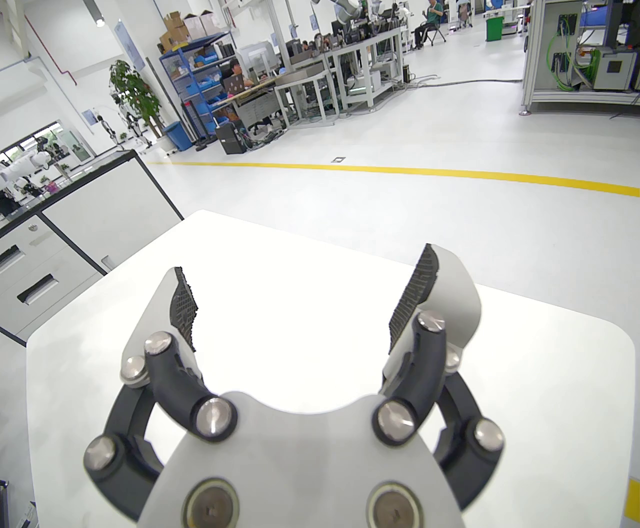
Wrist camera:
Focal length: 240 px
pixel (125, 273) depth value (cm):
65
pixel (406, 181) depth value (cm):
177
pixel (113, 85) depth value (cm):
459
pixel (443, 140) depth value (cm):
209
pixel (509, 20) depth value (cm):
484
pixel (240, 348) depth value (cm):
37
